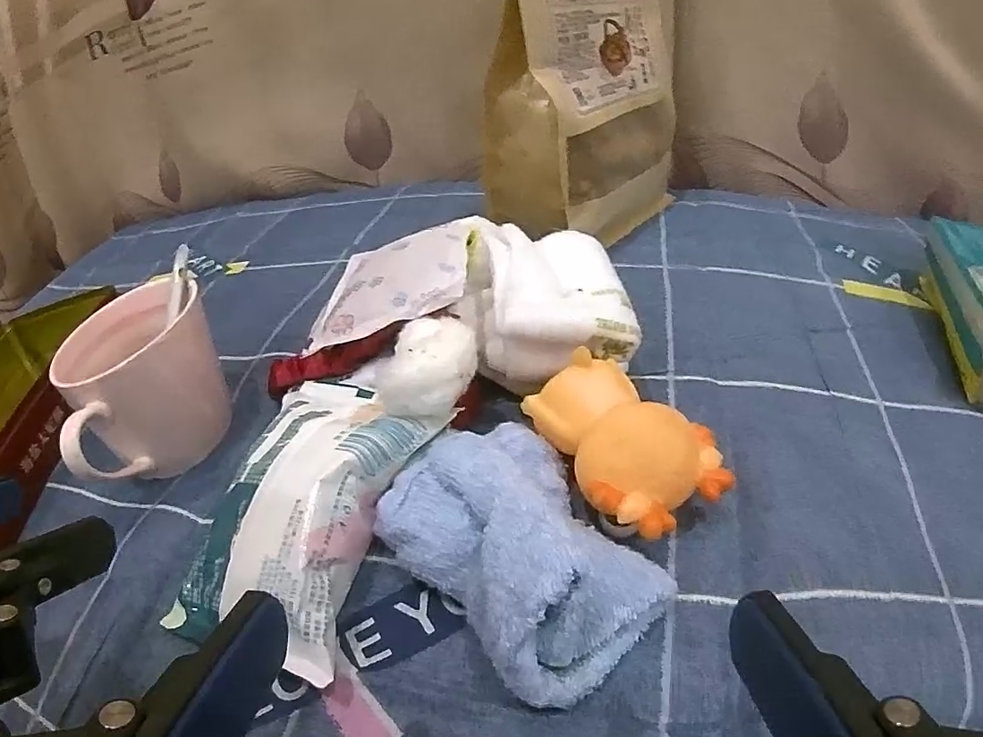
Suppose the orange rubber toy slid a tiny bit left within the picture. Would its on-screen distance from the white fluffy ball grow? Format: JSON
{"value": "no"}

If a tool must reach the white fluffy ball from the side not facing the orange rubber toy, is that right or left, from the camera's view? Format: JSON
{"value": "left"}

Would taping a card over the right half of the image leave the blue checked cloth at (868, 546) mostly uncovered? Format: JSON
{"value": "no"}

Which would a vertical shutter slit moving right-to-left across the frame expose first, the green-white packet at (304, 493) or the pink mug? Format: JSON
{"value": "the green-white packet"}

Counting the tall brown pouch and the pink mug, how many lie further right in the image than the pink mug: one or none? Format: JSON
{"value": "one"}

